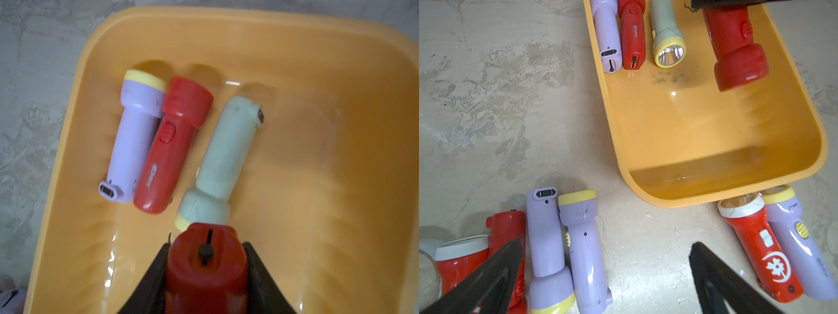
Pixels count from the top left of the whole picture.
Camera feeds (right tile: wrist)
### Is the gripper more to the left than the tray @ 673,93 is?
Yes

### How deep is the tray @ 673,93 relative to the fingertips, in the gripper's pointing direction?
22.7 centimeters

